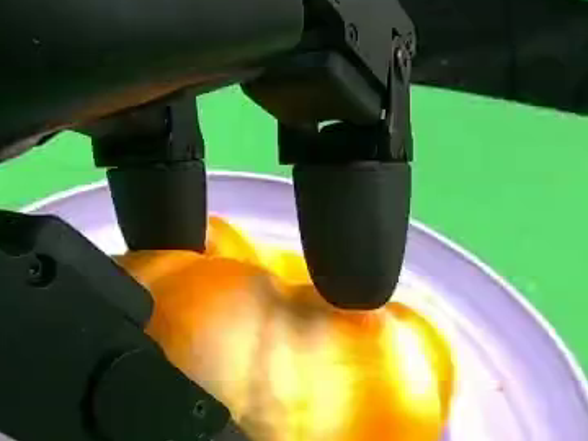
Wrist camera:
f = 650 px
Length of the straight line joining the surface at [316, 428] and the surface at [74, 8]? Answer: 9.3 cm
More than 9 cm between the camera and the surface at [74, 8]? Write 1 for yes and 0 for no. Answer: 0
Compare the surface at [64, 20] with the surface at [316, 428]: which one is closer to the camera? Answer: The surface at [64, 20]
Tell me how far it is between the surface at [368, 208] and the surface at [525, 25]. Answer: 76.2 cm
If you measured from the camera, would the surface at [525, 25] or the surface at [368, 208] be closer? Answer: The surface at [368, 208]
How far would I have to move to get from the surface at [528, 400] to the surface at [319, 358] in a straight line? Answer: 9.9 cm
